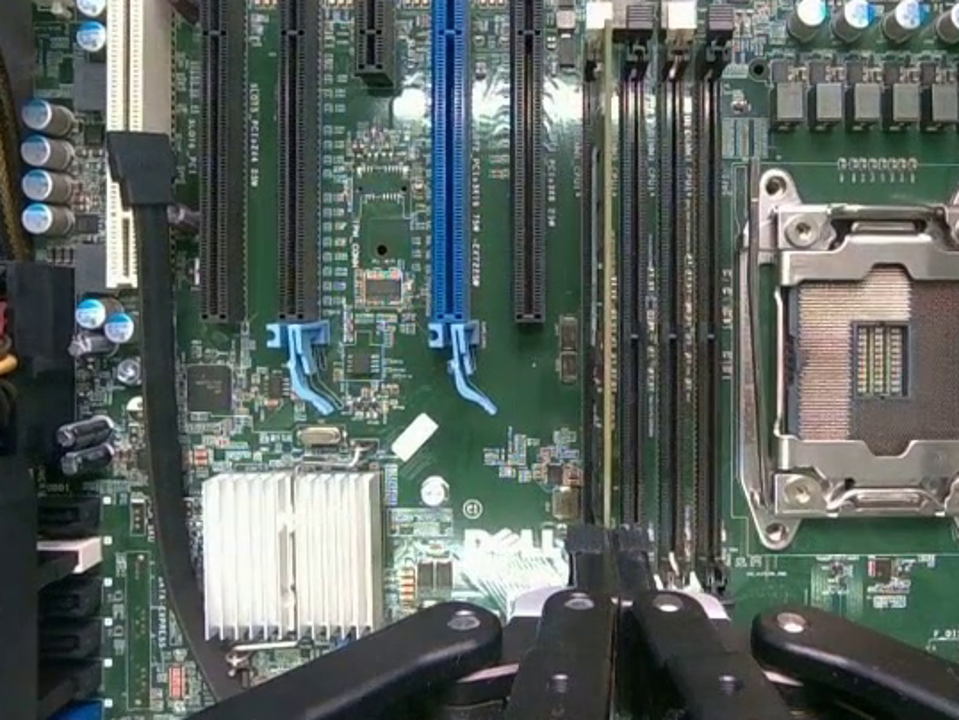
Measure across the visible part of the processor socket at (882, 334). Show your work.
Physical size ≈ 8.4 cm
Edge pixels: (882, 205), (882, 515)
Size in pixels = 515 - 205 = 310 px
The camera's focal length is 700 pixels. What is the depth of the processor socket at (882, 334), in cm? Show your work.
Distance from the camera = focal length * physical size / size in pixels = 700 * 8.4 / 310 = 19.0 cm
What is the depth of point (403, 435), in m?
0.192
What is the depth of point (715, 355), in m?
0.190
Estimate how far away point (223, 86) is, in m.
0.187
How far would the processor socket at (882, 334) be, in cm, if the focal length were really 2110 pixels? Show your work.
Distance from the camera = focal length * physical size / size in pixels = 2110 * 8.4 / 310 = 57.2 cm
